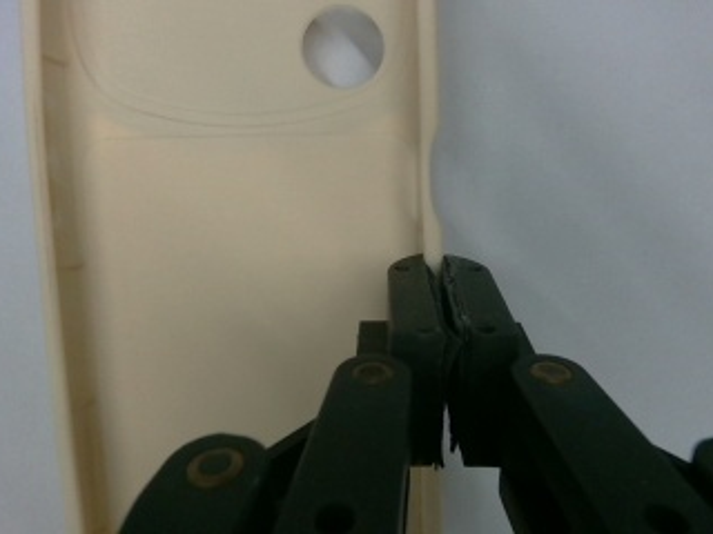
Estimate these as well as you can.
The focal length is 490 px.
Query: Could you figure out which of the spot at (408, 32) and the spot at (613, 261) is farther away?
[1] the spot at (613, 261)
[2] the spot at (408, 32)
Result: [1]
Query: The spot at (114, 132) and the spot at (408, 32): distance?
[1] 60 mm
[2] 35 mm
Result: [1]
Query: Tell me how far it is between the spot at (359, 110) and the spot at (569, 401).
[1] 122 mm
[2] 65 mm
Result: [2]
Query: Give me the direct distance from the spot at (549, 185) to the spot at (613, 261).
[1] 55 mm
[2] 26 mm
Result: [2]
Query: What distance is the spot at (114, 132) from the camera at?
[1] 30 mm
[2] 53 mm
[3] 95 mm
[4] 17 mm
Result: [3]
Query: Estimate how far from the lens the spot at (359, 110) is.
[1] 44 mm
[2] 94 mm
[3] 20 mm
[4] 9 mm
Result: [2]
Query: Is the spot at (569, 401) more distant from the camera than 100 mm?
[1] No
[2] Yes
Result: [1]
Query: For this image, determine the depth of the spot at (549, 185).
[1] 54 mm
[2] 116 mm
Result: [2]
